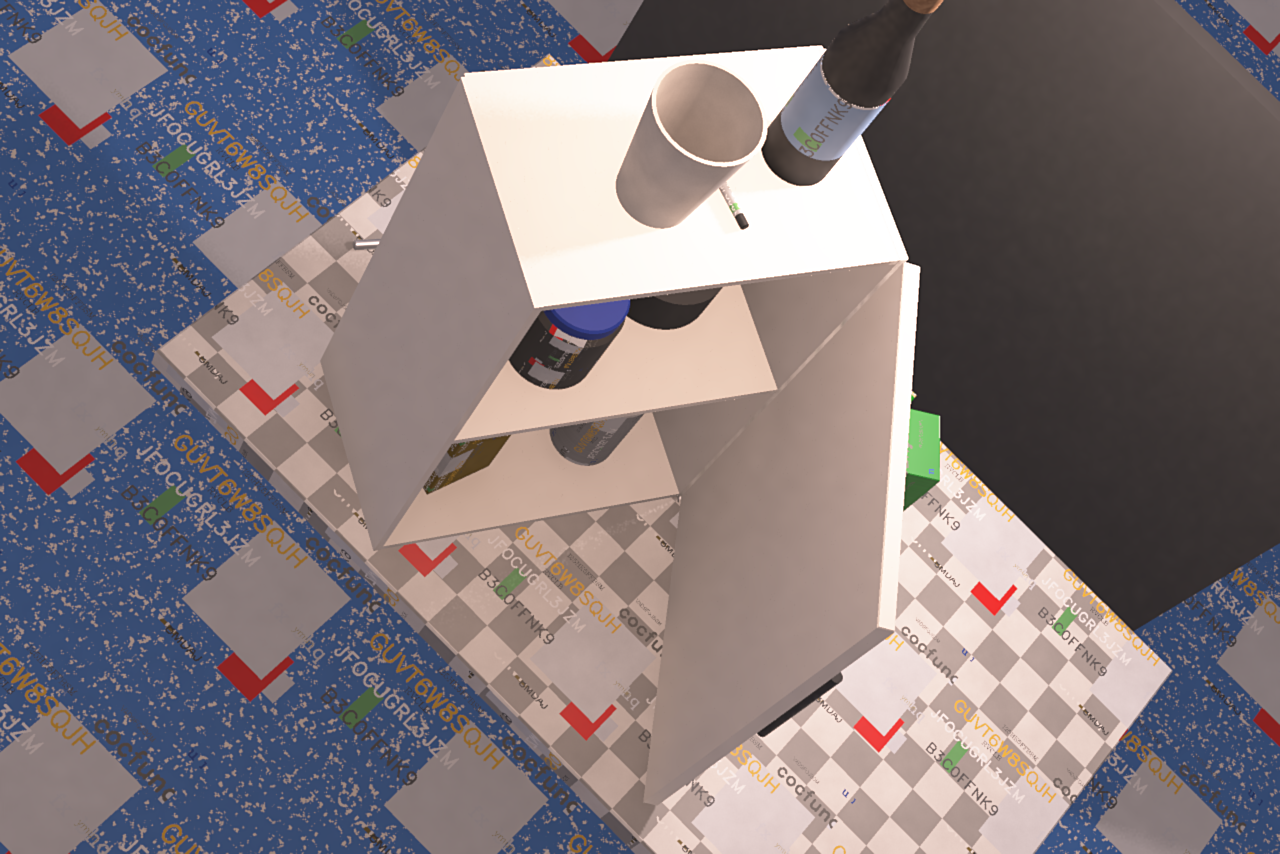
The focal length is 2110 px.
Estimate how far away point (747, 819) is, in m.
1.952
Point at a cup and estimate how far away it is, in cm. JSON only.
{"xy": [701, 127], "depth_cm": 157.2}
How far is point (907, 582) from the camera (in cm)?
212.1
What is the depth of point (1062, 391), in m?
2.395
